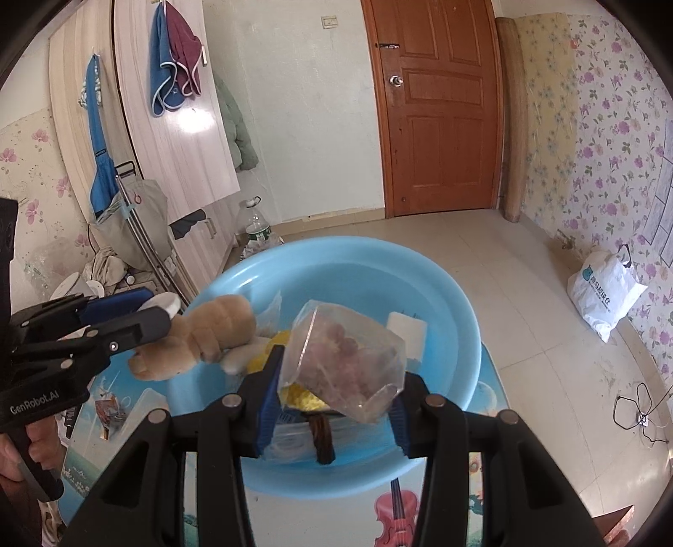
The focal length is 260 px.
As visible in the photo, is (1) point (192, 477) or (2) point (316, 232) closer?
(1) point (192, 477)

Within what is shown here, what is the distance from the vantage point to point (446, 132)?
125.2 centimetres

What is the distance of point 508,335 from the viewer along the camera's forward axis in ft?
2.708

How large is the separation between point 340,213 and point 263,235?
0.490 metres

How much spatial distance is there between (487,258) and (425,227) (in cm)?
44.3

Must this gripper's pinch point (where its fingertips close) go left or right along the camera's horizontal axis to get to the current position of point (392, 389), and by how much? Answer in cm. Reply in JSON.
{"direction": "right", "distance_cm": 1.9}

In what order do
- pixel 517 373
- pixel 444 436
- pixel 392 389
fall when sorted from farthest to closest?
pixel 517 373
pixel 392 389
pixel 444 436

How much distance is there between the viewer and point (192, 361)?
0.157 meters

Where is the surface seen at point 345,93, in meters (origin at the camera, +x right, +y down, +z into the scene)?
(0.061, -1.014, 1.106)

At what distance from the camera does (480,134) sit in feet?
4.088

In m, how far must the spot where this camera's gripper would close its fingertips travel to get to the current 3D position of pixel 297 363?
0.040

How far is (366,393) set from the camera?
8.2cm

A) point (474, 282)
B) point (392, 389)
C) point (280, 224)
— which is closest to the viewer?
point (392, 389)

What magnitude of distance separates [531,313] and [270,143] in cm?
155.9

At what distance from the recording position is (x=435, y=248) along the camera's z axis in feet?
4.277

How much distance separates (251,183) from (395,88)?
0.996m

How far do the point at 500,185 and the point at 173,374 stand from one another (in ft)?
6.553

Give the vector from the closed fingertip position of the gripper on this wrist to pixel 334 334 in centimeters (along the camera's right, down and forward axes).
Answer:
(-0.1, -1.8, -3.5)

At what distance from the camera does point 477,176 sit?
1.433 meters

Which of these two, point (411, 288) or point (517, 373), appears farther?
point (517, 373)

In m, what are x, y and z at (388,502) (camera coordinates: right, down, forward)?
(0.043, 0.175, 0.147)

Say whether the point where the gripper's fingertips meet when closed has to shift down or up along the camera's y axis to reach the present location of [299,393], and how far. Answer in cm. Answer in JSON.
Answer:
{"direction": "down", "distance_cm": 1.9}

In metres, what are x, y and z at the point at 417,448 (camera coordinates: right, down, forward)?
(0.025, 0.050, 0.064)

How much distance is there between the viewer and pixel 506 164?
1.316 meters

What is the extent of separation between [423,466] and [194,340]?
20.6 cm

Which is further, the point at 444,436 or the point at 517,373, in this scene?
the point at 517,373

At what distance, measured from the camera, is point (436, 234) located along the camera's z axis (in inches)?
55.28
